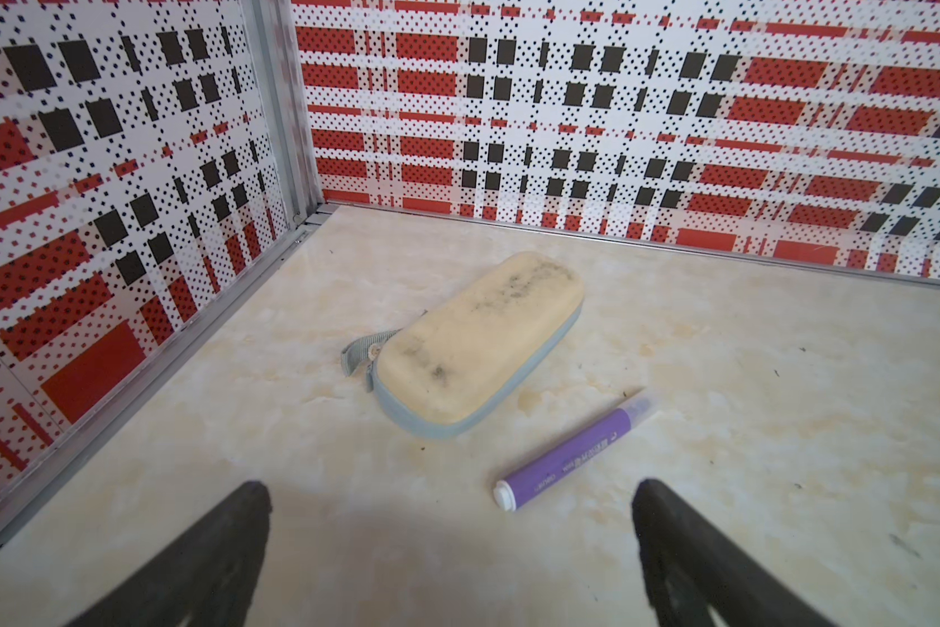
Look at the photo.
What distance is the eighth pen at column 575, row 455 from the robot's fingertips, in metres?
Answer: 0.151
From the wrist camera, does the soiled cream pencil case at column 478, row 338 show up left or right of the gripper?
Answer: right
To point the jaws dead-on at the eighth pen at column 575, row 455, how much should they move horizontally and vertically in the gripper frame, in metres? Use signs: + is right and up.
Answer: 0.074, -0.093
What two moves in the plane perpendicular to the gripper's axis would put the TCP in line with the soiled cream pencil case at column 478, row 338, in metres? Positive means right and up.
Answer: 0.019, -0.047
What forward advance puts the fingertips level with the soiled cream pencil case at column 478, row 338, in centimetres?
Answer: 13.7
